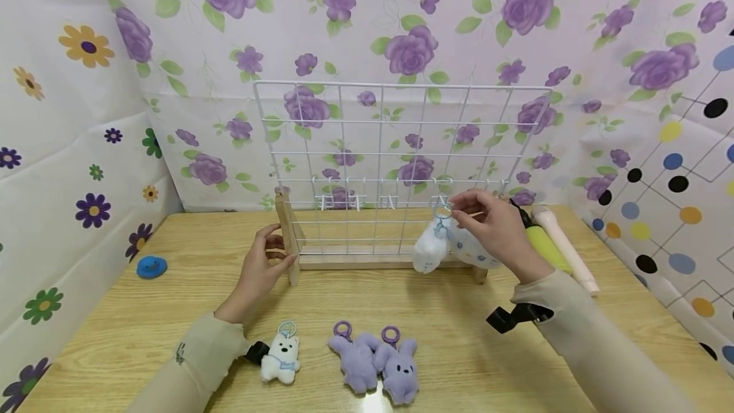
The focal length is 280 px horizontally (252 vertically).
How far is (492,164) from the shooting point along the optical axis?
0.64m

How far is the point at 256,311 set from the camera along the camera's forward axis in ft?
1.60

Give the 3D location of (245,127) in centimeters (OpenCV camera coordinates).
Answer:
(-23.5, -16.8, 53.4)

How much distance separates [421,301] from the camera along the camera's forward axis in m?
0.51

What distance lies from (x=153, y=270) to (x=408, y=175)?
0.55 meters

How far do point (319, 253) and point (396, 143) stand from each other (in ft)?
0.98

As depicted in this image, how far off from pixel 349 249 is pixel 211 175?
350mm

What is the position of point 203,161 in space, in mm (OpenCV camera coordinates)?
(-343, -107, 585)

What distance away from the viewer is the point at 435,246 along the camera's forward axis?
421 mm

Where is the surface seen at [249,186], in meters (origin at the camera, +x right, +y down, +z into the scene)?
(-0.271, -0.053, 0.636)

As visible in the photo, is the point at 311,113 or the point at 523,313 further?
the point at 311,113

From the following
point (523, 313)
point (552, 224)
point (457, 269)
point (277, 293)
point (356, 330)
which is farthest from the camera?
point (552, 224)

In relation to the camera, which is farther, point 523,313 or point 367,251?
point 367,251

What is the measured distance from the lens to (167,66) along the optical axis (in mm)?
458

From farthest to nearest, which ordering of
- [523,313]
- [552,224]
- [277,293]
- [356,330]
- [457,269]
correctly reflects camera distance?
[552,224] > [457,269] > [277,293] > [356,330] > [523,313]

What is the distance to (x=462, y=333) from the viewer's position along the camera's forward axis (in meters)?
0.47

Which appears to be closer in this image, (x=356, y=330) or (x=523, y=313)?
(x=523, y=313)

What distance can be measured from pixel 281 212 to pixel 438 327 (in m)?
0.33

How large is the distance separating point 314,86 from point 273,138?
0.448ft

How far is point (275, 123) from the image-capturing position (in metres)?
0.54

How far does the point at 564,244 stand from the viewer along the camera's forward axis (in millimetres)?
581

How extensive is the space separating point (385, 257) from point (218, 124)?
1.386ft

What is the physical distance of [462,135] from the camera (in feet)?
1.93
